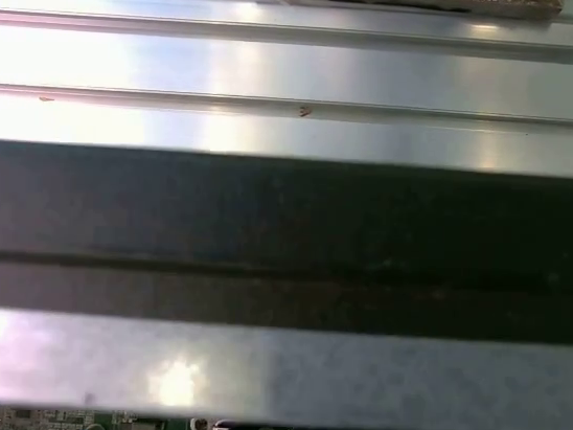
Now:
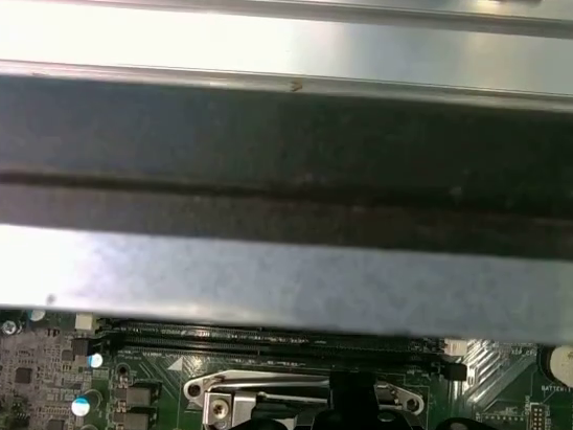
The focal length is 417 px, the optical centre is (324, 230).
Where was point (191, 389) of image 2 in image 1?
[198, 424]
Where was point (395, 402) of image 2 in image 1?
out of view
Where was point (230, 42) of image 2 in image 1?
[239, 68]
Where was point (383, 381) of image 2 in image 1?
hidden
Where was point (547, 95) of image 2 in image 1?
[557, 121]
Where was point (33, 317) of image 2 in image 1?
hidden
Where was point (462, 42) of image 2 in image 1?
[471, 68]
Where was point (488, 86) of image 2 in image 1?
[498, 111]
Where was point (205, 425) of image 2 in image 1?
out of view
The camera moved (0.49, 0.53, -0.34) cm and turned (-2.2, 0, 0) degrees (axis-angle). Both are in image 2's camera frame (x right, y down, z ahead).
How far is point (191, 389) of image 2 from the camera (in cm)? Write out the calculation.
Match in image 1: (198, 424)
Lens distortion: small
With the camera's turn undone = (198, 424) rotated by (2.2, 0, 0) degrees = (200, 405)
Disparity in y = 405 - 389 = 16 px
Pixels from centre = 405 - 230 = 175 px
Depth = (focal length * move down - pixels from centre * move ahead) / disparity = (417 * 0.53 - 175 * (-0.34)) / 16 = (221.01 - (-59.5)) / 16 = 280.51 / 16 = 17.5 cm
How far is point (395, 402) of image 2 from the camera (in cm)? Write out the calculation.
Match in image 1: out of view, so can't triangulate
Depth by eye ≈ 17.4 cm
